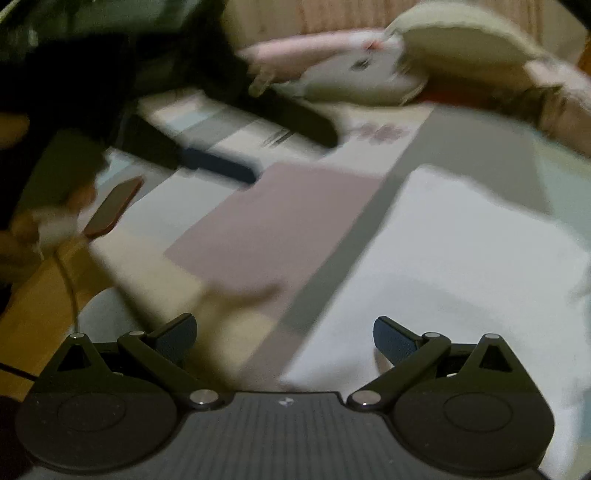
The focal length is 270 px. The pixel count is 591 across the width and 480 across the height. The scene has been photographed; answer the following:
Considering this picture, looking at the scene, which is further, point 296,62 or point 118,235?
point 296,62

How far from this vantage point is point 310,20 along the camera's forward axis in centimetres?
188.3

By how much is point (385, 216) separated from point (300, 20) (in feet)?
8.96

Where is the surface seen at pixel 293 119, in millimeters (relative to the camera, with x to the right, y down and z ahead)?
(2, -41, 78)

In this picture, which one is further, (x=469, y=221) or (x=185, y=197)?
(x=185, y=197)

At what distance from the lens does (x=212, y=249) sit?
290 mm

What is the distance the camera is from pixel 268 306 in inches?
8.81

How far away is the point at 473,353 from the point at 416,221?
0.19m

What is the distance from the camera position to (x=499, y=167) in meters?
0.32

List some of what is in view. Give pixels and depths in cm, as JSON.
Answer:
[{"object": "phone", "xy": [115, 206], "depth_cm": 41.2}]

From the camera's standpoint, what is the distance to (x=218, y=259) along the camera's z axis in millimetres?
276

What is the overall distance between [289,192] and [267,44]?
97.2cm

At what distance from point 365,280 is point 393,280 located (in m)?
0.02

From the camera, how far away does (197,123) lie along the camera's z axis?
0.68 metres

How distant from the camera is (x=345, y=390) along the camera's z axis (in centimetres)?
15.3

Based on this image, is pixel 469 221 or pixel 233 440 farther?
pixel 469 221

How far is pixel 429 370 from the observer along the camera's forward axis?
67 mm

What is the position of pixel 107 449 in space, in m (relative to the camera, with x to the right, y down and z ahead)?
(-0.034, 0.038, 0.034)
